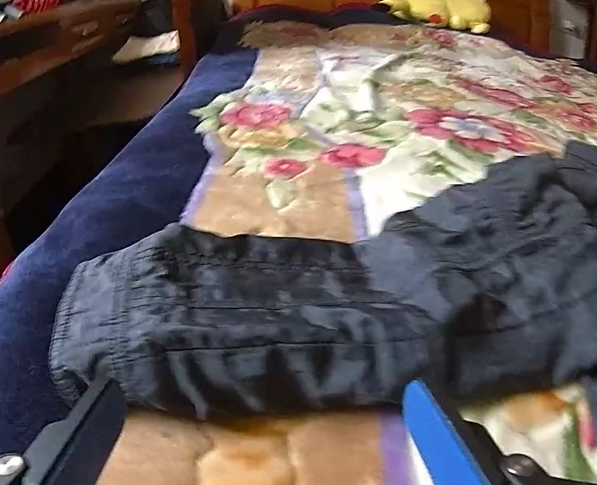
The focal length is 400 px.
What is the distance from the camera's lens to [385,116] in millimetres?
555

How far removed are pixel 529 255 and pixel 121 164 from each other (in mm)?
412

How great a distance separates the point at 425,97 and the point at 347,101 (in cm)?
15.6

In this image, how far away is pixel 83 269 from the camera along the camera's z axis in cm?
22.4

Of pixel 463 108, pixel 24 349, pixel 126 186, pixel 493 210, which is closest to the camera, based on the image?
pixel 24 349

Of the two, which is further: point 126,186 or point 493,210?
point 126,186

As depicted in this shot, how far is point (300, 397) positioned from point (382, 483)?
5.6cm

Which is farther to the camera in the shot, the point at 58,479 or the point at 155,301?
the point at 155,301

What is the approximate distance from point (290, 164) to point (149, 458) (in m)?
0.323

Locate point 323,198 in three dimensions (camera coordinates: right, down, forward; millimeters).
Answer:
(22, -39, 360)

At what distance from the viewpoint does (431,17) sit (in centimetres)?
128.0

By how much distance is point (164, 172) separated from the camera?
405 mm

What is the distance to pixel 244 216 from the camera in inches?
13.13

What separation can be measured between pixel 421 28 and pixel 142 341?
1.463m

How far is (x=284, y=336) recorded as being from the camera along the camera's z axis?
18.3 centimetres

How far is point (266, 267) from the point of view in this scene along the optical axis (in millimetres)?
229

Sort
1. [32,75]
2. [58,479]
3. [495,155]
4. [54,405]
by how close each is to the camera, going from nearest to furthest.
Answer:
[58,479]
[54,405]
[495,155]
[32,75]

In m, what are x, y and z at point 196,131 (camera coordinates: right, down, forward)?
(-0.129, -0.146, 0.506)

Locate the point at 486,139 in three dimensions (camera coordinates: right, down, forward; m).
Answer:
(0.257, -0.144, 0.503)

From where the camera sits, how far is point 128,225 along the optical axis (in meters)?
0.321

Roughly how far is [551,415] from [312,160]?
0.334 metres

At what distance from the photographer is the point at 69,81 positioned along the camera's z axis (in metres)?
1.134
